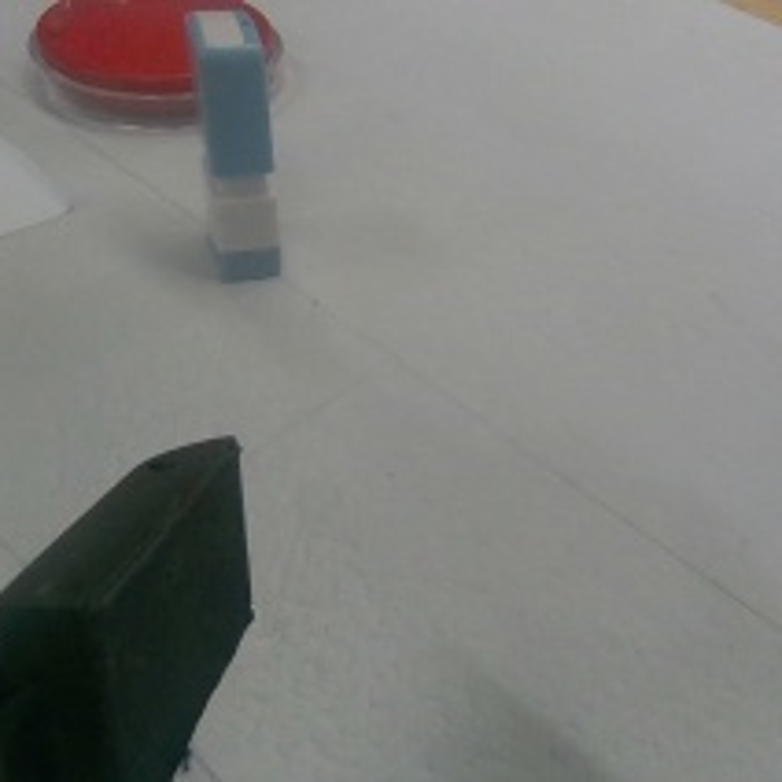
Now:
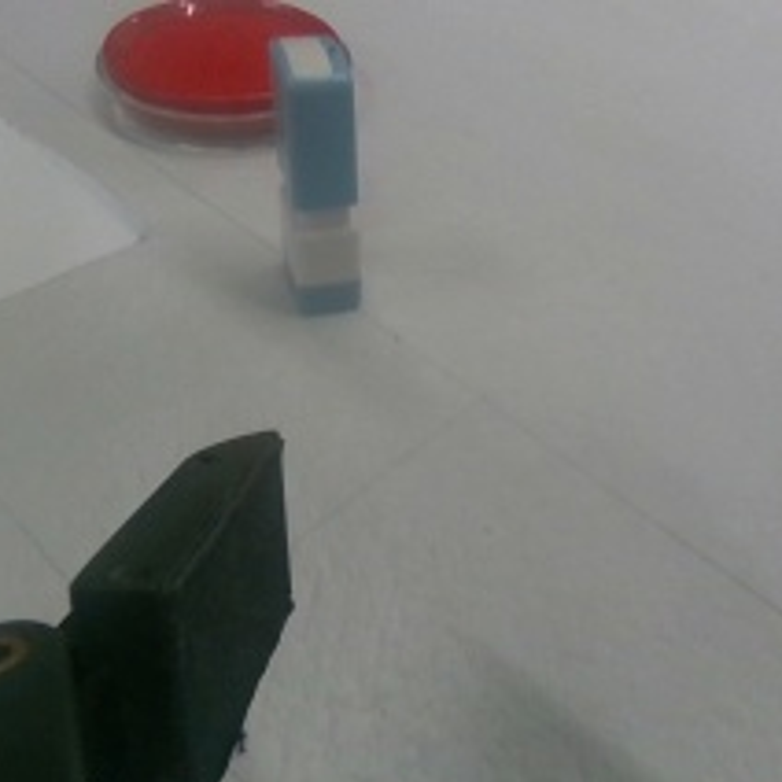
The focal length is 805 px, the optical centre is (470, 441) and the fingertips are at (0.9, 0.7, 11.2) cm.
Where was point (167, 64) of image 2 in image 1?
[98, 44]
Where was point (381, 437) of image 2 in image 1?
[296, 393]
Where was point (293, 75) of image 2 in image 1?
[205, 45]
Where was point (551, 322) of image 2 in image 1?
[465, 291]
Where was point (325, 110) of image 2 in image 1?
[238, 79]
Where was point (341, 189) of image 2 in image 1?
[256, 157]
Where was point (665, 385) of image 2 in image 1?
[574, 351]
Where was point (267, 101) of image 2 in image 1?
[195, 80]
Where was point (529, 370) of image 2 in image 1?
[442, 334]
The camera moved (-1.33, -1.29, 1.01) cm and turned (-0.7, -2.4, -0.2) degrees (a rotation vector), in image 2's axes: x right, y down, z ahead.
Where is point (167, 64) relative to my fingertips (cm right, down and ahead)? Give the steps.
Same point in image 1: (98, 44)
Lens distortion: small
With the camera's turn undone = (98, 44) rotated by (0.7, 2.4, 0.2) degrees = (137, 38)
Parallax in x = 137 − 167 = -30 px
Pixels from centre = 137 − 470 = -333 px
Depth = (focal length × move right − pixels from centre × move ahead) / parallax = (805 × (-1.33) − (-333) × 1.01) / (-30) = (-1070.65 − (-336.33)) / (-30) = -734.32 / (-30) = 24.5 cm
Right of the camera = (x − centre x) × depth / focal length = (167 − 470) × 24.5 / 805 = -9.2 cm
Down from the camera = (y − centre y) × depth / focal length = (64 − 441) × 24.5 / 805 = -11.5 cm
Offset = (right, down, depth) − fingertips = (-9.2, -11.5, 24.5) − (0.9, 0.7, 11.2) = (-10.1, -12.2, 13.3) cm
If I closed now, would that point be between the fingertips? no
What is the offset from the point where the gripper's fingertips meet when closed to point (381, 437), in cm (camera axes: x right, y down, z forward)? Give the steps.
Same point in image 1: (296, 393)
Lens distortion: small
With the camera's turn undone = (296, 393) rotated by (0.7, 2.4, 0.2) degrees = (331, 383)
Parallax in y = 383 − 437 = -54 px
Pixels from centre = 383 − 441 = -58 px
Depth = (focal length × move down − pixels from centre × move ahead) / parallax = (805 × (-1.29) − (-58) × 1.01) / (-54) = (-1038.45 − (-58.58)) / (-54) = -979.87 / (-54) = 18.1 cm
Right of the camera = (x − centre x) × depth / focal length = (381 − 470) × 18.1 / 805 = -2.0 cm
Down from the camera = (y − centre y) × depth / focal length = (437 − 441) × 18.1 / 805 = -0.1 cm
Offset = (right, down, depth) − fingertips = (-2.0, -0.1, 18.1) − (0.9, 0.7, 11.2) = (-2.9, -0.8, 6.9) cm
If I closed now, would that point be between the fingertips? no
